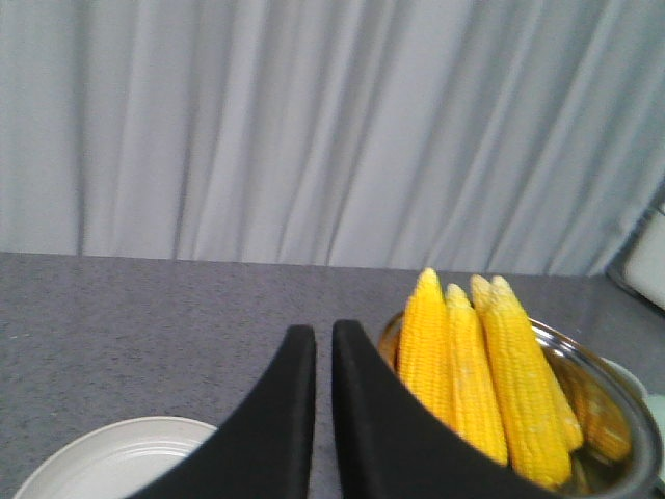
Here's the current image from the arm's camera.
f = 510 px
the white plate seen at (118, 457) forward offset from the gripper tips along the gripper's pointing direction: 9.4 inches.
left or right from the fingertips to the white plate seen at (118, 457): Left.
